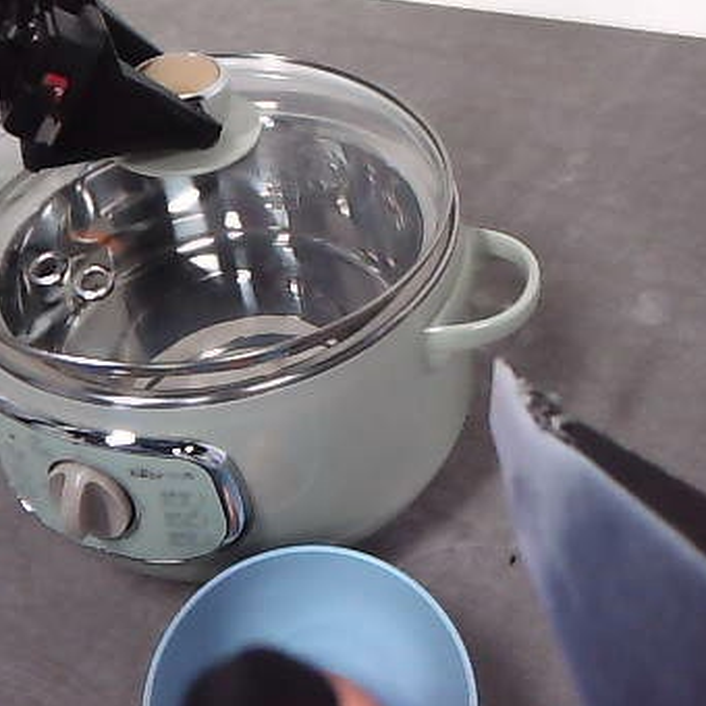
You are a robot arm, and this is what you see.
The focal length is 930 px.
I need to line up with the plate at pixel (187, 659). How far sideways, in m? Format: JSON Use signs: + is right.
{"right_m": -0.02}
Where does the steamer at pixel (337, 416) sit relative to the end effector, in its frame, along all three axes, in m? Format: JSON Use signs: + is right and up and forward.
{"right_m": 0.04, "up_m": -0.13, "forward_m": 0.20}
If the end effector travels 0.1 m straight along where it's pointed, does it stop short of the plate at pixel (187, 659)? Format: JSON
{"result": true}
